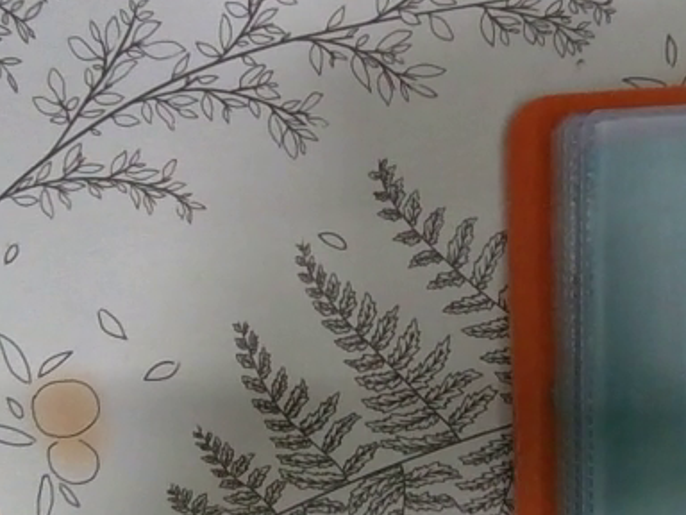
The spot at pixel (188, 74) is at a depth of 121 mm.
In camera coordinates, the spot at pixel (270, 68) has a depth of 121 mm.
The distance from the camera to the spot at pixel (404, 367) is 124 mm.
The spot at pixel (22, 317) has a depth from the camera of 126 mm.
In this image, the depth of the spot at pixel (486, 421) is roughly 124 mm.
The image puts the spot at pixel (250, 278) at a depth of 124 mm.
